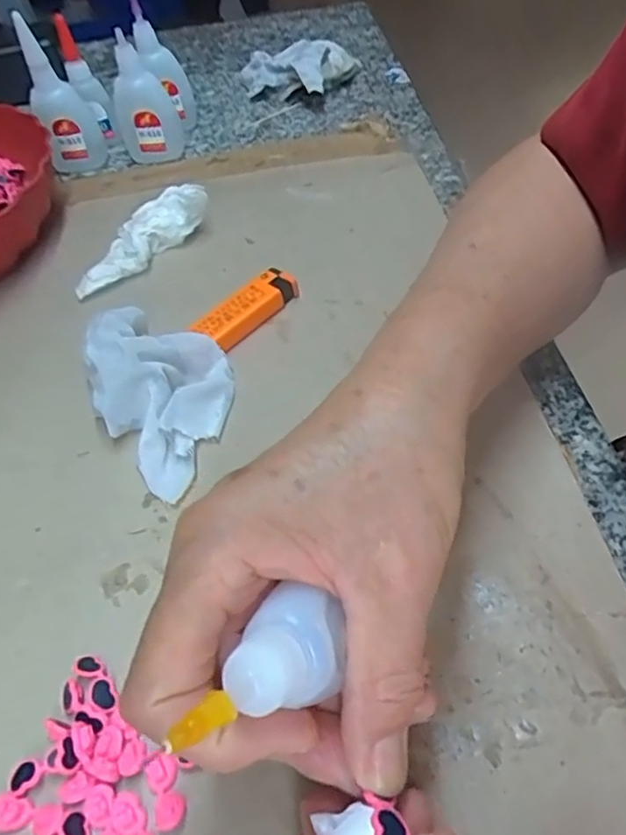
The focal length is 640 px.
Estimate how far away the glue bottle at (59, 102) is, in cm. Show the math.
Endpoints: (17, 11), (85, 173)
Actual size ~ 12.8 cm
Apparent size = sqrt((85 - 17)**2 + (173 - 11)**2) = 176 px
Depth = focal length * actual size / apparent size = 640 * 12.8 / 176 = 46.5 cm
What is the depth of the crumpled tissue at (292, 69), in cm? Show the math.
Endpoints: (239, 80), (360, 62)
Actual size ~ 10.6 cm
Apparent size = sqrt((360 - 239)**2 + (80 - 62)**2) = 122 px
Depth = focal length * actual size / apparent size = 640 * 10.6 / 122 = 55.6 cm
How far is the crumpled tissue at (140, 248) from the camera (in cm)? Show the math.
Endpoints: (76, 289), (207, 195)
Actual size ~ 9.8 cm
Apparent size = sqrt((207 - 76)**2 + (289 - 195)**2) = 161 px
Depth = focal length * actual size / apparent size = 640 * 9.8 / 161 = 39.0 cm
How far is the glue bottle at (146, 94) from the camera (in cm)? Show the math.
Endpoints: (116, 29), (166, 162)
Actual size ~ 10.7 cm
Apparent size = sqrt((166 - 116)**2 + (162 - 29)**2) = 142 px
Depth = focal length * actual size / apparent size = 640 * 10.7 / 142 = 48.2 cm
